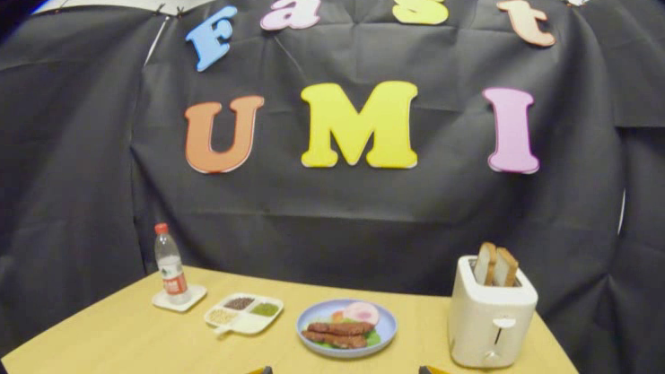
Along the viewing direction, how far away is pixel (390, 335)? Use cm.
44.9 cm, roughly.
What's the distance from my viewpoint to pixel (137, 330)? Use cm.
Pixel (137, 330) sits about 45.8 cm away.
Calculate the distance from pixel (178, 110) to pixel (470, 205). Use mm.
approx 1135 mm
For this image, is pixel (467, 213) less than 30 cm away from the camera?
Nope
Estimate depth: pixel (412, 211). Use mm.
821 mm from the camera.
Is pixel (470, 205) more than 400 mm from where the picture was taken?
Yep
